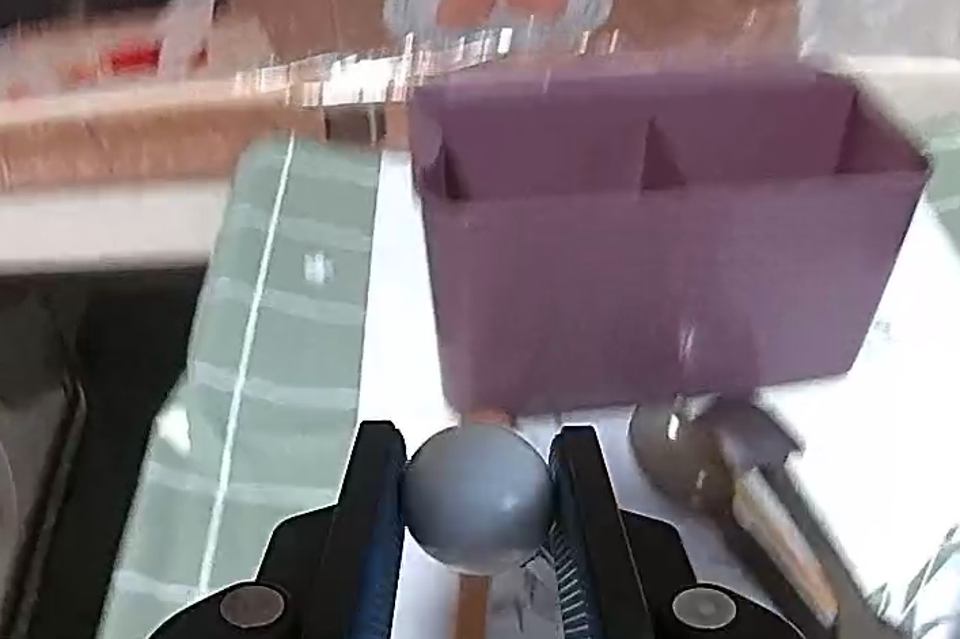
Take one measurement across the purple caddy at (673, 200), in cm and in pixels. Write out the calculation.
Physical span: about 13.3 cm
Edges: (660, 65), (692, 395)
Span in the image = sqrt((692 - 660)^2 + (395 - 65)^2) = 332 px
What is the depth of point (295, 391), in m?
0.33
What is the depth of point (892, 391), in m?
0.33
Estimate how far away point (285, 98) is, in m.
0.44
